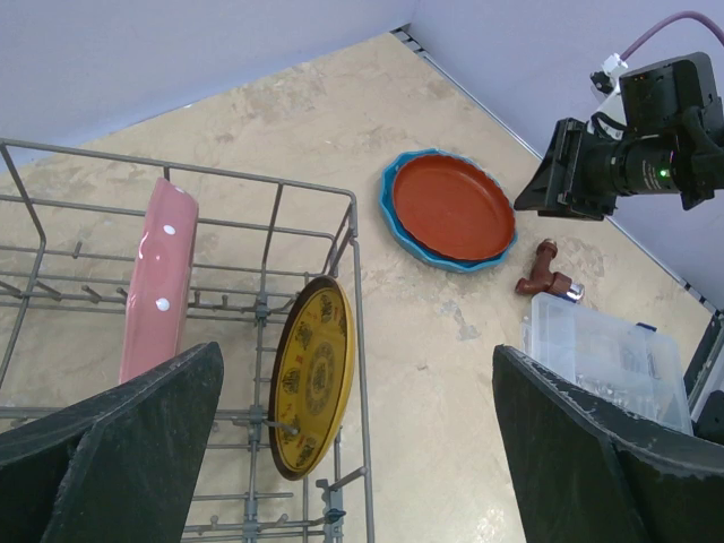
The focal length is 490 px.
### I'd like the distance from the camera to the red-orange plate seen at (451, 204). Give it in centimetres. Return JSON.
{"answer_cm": 66.8}

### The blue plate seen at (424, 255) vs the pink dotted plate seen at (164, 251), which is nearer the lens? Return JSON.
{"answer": "pink dotted plate"}

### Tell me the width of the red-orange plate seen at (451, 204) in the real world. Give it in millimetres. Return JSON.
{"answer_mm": 172}

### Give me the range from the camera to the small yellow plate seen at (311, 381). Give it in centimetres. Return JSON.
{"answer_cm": 39.2}

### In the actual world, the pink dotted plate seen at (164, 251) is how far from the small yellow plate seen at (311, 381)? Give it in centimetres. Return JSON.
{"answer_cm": 17.4}

